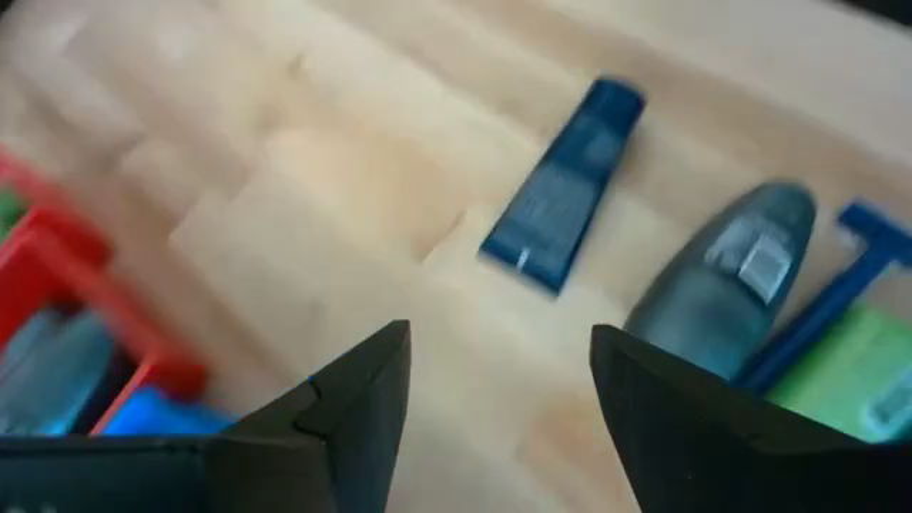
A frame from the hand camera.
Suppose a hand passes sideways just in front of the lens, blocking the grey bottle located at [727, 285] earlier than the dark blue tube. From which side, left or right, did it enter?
Right.
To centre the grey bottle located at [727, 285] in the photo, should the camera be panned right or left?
Right.
